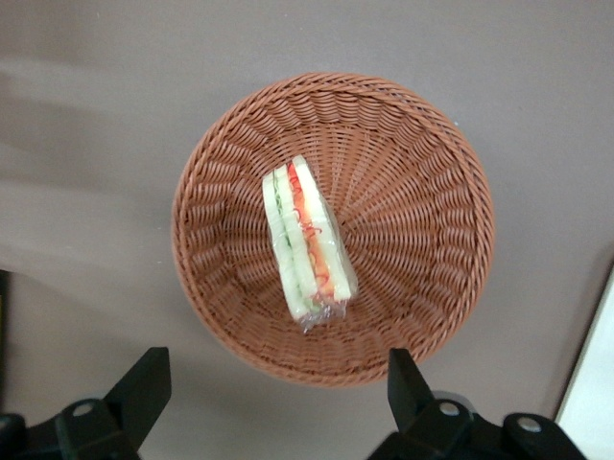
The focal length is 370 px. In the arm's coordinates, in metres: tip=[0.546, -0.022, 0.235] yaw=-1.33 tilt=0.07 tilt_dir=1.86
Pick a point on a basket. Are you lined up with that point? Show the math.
Basket: at (422, 240)
Going straight down, the gripper lands at: (302, 278)
Offset right in the picture ≈ 0.113 m
Offset up in the picture ≈ 0.010 m
Picture right, in the arm's axes = (cos(yaw), sin(yaw)) = (cos(-1.33), sin(-1.33)) = (0.238, -0.971)
Picture up, in the arm's axes = (-sin(yaw), cos(yaw)) = (0.971, 0.238)
Move = offset right × picture right + offset up × picture up = 0.113 × (0.238, -0.971) + 0.010 × (0.971, 0.238) = (0.037, -0.107) m
Target = tip + move = (0.546, -0.022) + (0.037, -0.107) = (0.583, -0.129) m
Distance to move = √(0.037² + (-0.107)²) = 0.113 m
Lined up (within 0.02 m)? 0.113 ≥ 0.02, so no
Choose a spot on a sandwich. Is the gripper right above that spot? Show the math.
Sandwich: at (307, 240)
Going straight down, the gripper lands at: (302, 278)
Offset right in the picture ≈ 0.002 m
Offset up in the picture ≈ 0.026 m
Picture right, in the arm's axes = (cos(yaw), sin(yaw)) = (cos(-1.33), sin(-1.33)) = (0.238, -0.971)
Picture up, in the arm's axes = (-sin(yaw), cos(yaw)) = (0.971, 0.238)
Move = offset right × picture right + offset up × picture up = 0.002 × (0.238, -0.971) + 0.026 × (0.971, 0.238) = (0.026, 0.004) m
Target = tip + move = (0.546, -0.022) + (0.026, 0.004) = (0.572, -0.018) m
Distance to move = √(0.026² + 0.004²) = 0.026 m
Lined up (within 0.02 m)? 0.026 ≥ 0.02, so no
